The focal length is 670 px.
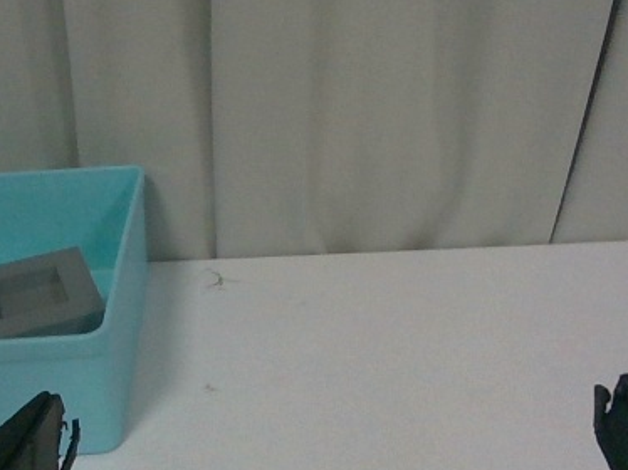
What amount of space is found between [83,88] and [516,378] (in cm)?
39.7

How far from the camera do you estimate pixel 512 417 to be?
0.466 m

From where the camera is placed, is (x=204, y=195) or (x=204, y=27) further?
(x=204, y=195)

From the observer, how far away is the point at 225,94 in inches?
20.84

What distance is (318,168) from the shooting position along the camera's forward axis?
0.588 m

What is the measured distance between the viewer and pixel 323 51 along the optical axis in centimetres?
53.0

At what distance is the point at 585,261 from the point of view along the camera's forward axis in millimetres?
639

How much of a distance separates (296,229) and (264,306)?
0.090m

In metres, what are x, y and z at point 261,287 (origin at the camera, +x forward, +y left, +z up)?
(0.584, 0.047, -0.046)

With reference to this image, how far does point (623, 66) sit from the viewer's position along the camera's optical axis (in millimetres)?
553

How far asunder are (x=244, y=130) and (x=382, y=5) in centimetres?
14.4

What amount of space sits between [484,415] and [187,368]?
0.213 metres

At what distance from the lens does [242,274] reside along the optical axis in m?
0.602

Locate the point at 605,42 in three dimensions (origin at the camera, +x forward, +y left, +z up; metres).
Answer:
(0.554, -0.230, 0.153)

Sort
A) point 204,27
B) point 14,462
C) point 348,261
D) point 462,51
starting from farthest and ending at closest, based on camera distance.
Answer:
point 348,261 > point 462,51 > point 204,27 > point 14,462

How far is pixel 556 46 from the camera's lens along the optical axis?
1.767 ft

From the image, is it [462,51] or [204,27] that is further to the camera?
[462,51]

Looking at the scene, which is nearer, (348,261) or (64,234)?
(64,234)

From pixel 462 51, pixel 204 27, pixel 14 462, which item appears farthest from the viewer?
pixel 462 51

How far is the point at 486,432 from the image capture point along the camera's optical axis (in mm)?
453

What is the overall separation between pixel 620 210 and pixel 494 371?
0.240 metres

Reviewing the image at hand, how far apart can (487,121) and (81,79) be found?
1.095 feet

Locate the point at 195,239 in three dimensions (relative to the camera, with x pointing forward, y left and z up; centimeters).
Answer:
(61.4, 11.0, -0.4)
